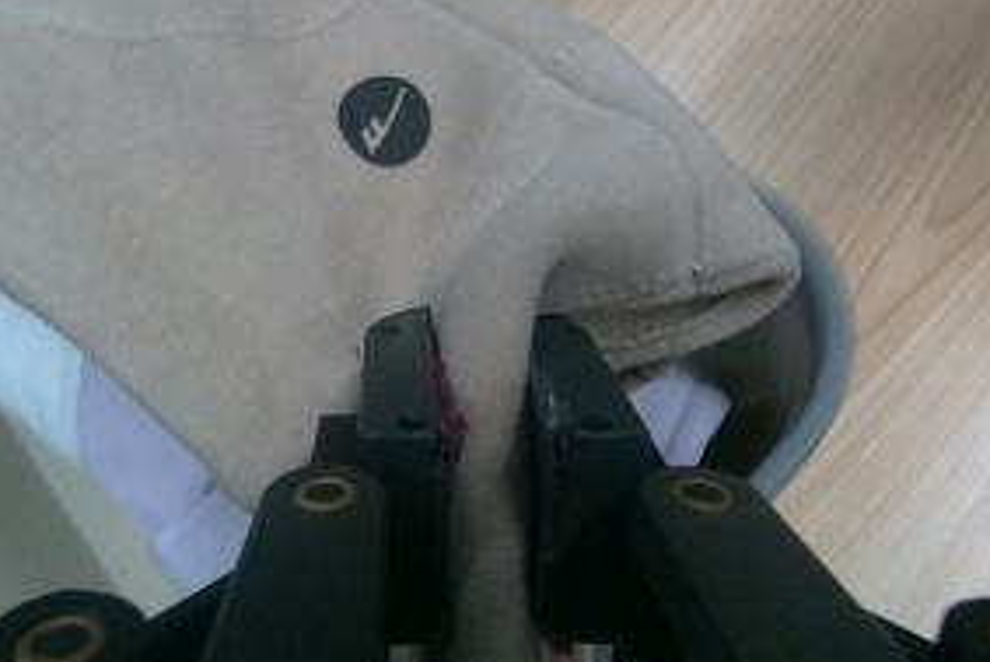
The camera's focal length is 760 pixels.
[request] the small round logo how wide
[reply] Roughly 15 mm
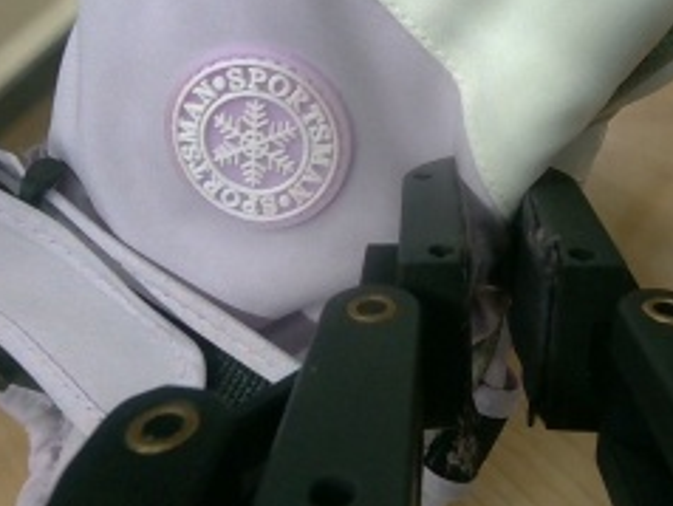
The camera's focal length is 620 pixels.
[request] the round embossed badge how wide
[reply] Roughly 28 mm
